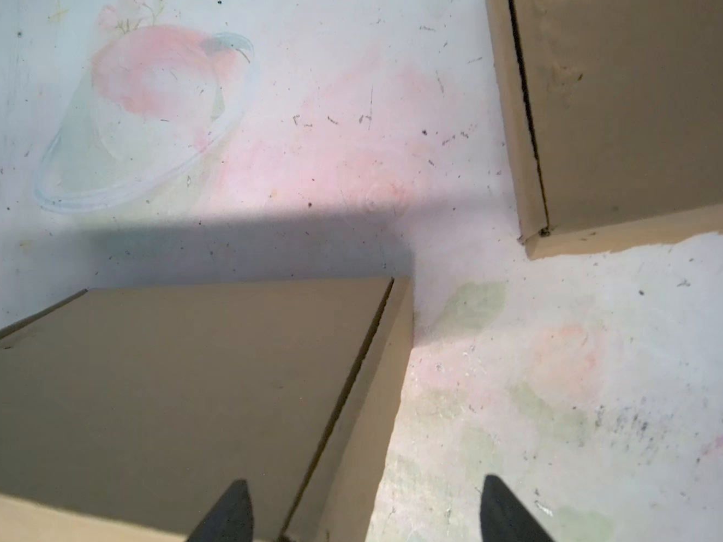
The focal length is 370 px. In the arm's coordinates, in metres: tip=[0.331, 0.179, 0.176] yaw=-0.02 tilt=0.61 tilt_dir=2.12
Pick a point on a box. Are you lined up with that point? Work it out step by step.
Box: at (54, 453)
Where the gripper would land, going straight down: (443, 376)
Offset right in the picture ≈ -0.130 m
Offset up in the picture ≈ -0.010 m
Picture right, in the arm's axes = (cos(yaw), sin(yaw)) = (cos(-0.02), sin(-0.02)) = (1.000, -0.020)
Picture up, in the arm's axes = (-sin(yaw), cos(yaw)) = (0.020, 1.000)
Move = offset right * picture right + offset up * picture up = -0.130 * (1.000, -0.020) + (-0.010) * (0.020, 1.000) = (-0.130, -0.007) m
New position = tip + move = (0.331, 0.179) + (-0.130, -0.007) = (0.201, 0.172) m
Distance to move = sqrt((-0.130)^2 + (-0.007)^2) = 0.130 m
Lined up (within 0.02 m)? 0.130 >= 0.02, so no
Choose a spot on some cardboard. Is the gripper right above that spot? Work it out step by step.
Cardboard: at (687, 71)
Where the gripper would land, going straight down: (443, 376)
Offset right in the picture ≈ 0.114 m
Offset up in the picture ≈ 0.141 m
Picture right, in the arm's axes = (cos(yaw), sin(yaw)) = (cos(-0.02), sin(-0.02)) = (1.000, -0.020)
Picture up, in the arm's axes = (-sin(yaw), cos(yaw)) = (0.020, 1.000)
Move = offset right * picture right + offset up * picture up = 0.114 * (1.000, -0.020) + 0.141 * (0.020, 1.000) = (0.117, 0.139) m
New position = tip + move = (0.331, 0.179) + (0.117, 0.139) = (0.448, 0.318) m
Distance to move = sqrt(0.117^2 + 0.139^2) = 0.182 m
Lined up (within 0.02 m)? 0.182 >= 0.02, so no
